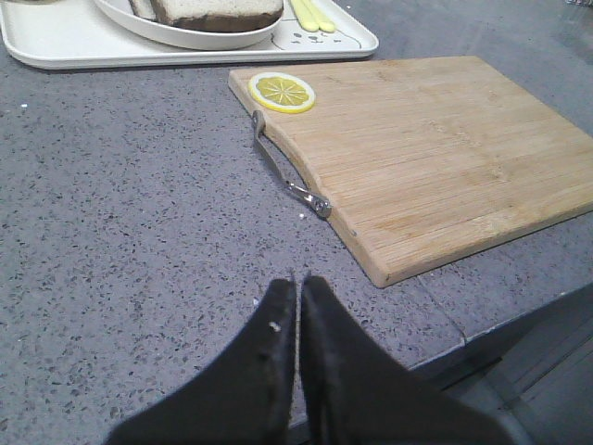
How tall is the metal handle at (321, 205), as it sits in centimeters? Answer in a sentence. Its top is 1.7 centimetres up.
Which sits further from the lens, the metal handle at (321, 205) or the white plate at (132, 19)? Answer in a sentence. The white plate sits farther back.
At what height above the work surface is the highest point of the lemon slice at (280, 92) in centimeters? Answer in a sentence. It reaches 2.2 centimetres.
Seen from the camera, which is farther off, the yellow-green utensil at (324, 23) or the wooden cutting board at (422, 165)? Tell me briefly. The yellow-green utensil.
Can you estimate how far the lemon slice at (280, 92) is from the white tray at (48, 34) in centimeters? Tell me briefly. Roughly 21.3 centimetres in a straight line.
